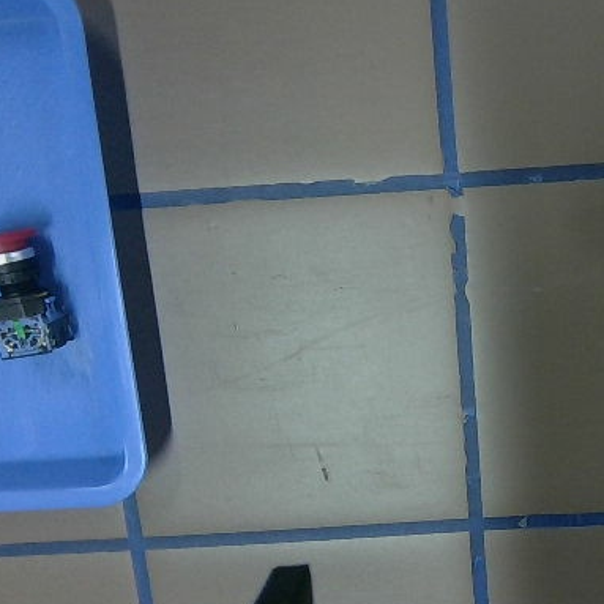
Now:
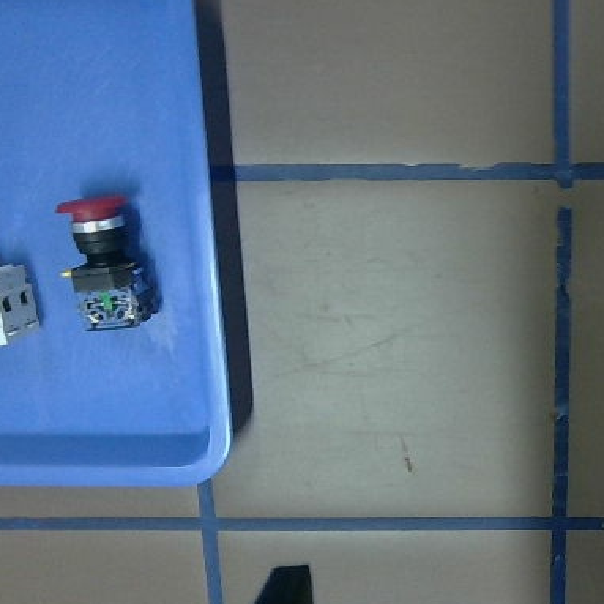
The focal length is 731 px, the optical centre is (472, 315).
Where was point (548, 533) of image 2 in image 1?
[466, 535]
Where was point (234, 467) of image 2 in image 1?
[157, 486]
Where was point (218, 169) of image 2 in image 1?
[123, 197]
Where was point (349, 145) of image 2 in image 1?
[246, 168]
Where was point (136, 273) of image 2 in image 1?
[48, 302]
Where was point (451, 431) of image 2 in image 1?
[365, 439]
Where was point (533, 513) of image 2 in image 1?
[450, 515]
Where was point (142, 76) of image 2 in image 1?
[46, 114]
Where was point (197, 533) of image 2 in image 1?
[126, 554]
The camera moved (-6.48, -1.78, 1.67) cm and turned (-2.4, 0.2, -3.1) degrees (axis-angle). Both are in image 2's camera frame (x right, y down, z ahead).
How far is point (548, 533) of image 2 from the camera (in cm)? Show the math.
Same point in image 1: (466, 535)
Lens distortion: small
Without the rotation = (466, 535) rotated by (2.4, -0.2, 3.1) degrees = (453, 501)
Shift in x = 453 - 548 = -95 px
Pixels from centre = 453 - 472 = -19 px
Depth = (focal length × move right - pixels from centre × move ahead) / shift = (731 × (-6.48) - (-19) × 1.67) / (-95) = (-4736.88 - (-31.73)) / (-95) = -4705.15 / (-95) = 49.5 cm
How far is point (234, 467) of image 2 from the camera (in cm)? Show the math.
Same point in image 1: (157, 486)
Lens distortion: small
Without the rotation = (157, 486) rotated by (2.4, -0.2, 3.1) degrees = (149, 437)
Shift in x = 149 - 234 = -85 px
Pixels from centre = 149 - 472 = -323 px
Depth = (focal length × move right - pixels from centre × move ahead) / shift = (731 × (-6.48) - (-323) × 1.67) / (-85) = (-4736.88 - (-539.41)) / (-85) = -4197.47 / (-85) = 49.4 cm
